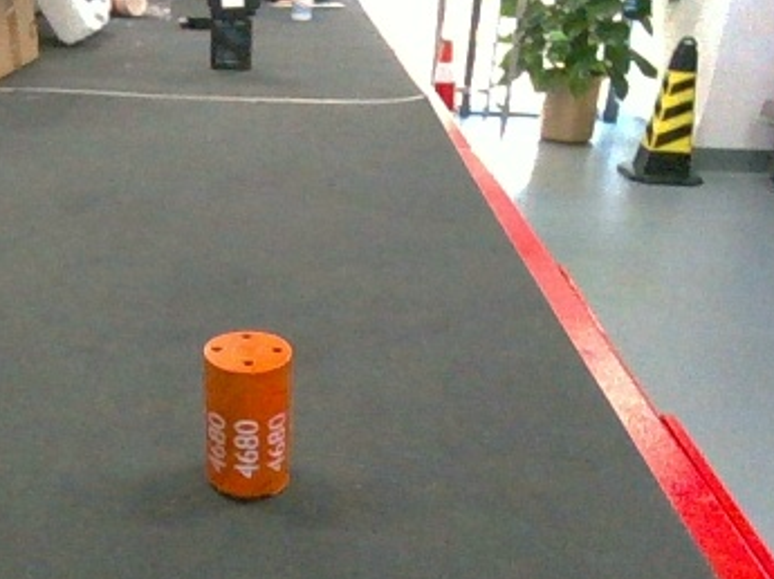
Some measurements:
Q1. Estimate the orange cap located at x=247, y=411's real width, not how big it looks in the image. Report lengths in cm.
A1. 4.3 cm.

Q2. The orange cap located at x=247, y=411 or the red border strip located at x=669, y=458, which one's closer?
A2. The orange cap.

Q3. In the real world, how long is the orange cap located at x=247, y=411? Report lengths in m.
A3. 0.088 m.

